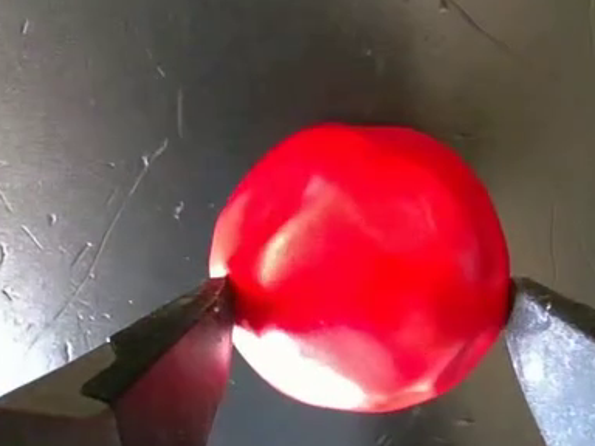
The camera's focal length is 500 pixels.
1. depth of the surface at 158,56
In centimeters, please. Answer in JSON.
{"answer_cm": 13.5}
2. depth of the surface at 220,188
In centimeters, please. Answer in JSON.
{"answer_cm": 14.8}
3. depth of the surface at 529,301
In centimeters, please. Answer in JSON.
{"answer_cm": 9.1}
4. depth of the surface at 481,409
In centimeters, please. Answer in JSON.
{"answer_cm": 16.9}
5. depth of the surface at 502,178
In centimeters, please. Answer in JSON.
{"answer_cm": 13.7}
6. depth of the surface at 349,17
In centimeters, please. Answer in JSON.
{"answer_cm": 12.6}
